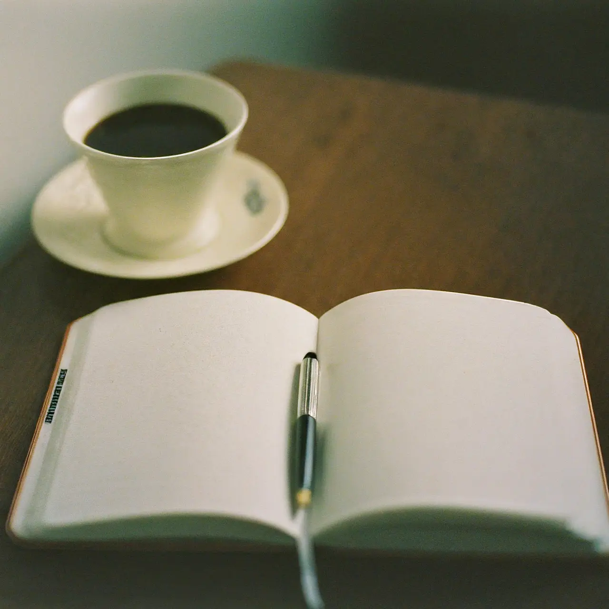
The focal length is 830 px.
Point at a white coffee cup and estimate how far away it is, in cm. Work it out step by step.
Position in the image: (158, 181)
Endpoints: (154, 70), (160, 258)
Size in the image = sqrt((160 - 154)^2 + (258 - 70)^2) = 188 px
True size: about 11.7 cm
Depth = focal length * true size / size in the image = 830 * 11.7 / 188 = 51.7 cm
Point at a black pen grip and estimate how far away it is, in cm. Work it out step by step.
Position in the image: (305, 451)
Endpoints: (304, 489), (306, 415)
Size in the image = sqrt((306 - 304)^2 + (489 - 415)^2) = 74 px
True size: about 3.6 cm
Depth = focal length * true size / size in the image = 830 * 3.6 / 74 = 40.4 cm
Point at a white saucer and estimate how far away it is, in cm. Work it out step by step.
Position in the image: (88, 212)
Endpoints: (34, 230), (285, 212)
Size in the image = sqrt((285 - 34)^2 + (230 - 212)^2) = 252 px
True size: about 16.7 cm
Depth = focal length * true size / size in the image = 830 * 16.7 / 252 = 55.0 cm
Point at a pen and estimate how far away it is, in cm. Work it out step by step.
Position in the image: (306, 428)
Endpoints: (302, 506), (310, 352)
Size in the image = sqrt((310 - 302)^2 + (506 - 352)^2) = 154 px
True size: about 7.5 cm
Depth = focal length * true size / size in the image = 830 * 7.5 / 154 = 40.4 cm
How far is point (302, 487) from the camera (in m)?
0.385
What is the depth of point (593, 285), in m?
0.529
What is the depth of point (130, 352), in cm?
44.1
